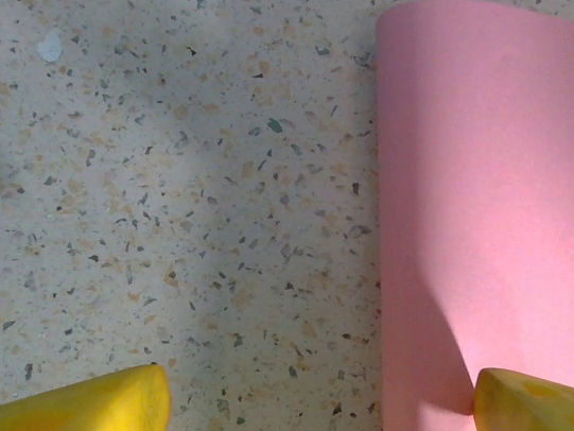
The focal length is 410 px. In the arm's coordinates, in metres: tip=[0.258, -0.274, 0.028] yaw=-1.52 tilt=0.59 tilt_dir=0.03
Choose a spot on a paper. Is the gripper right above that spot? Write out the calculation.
Paper: pixel (516, 114)
Where the gripper would land: (319, 373)
Gap right in the image ≈ 0.050 m
Gap up in the image ≈ 0.068 m
Image right, in the arm's axes = (cos(yaw), sin(yaw)) = (cos(-1.52), sin(-1.52)) = (0.051, -0.999)
Image up, in the arm's axes = (-sin(yaw), cos(yaw)) = (0.999, 0.051)
Move = gap right × image right + gap up × image up = 0.050 × (0.051, -0.999) + 0.068 × (0.999, 0.051) = (0.070, -0.046) m
New position = tip + move = (0.258, -0.274) + (0.070, -0.046) = (0.328, -0.320) m
Length of the move = √(0.070² + (-0.046)²) = 0.084 m
Lined up (within 0.02 m)? 0.084 ≥ 0.02, so no
